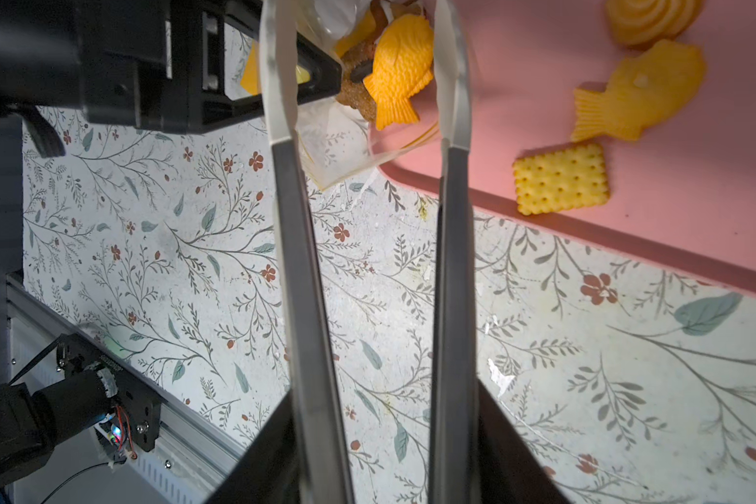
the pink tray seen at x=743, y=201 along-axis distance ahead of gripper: 8.5 centimetres
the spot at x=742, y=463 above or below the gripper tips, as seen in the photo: below
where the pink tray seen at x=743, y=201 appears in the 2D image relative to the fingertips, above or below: above
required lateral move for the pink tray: right
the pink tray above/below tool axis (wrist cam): up by 1.9 centimetres
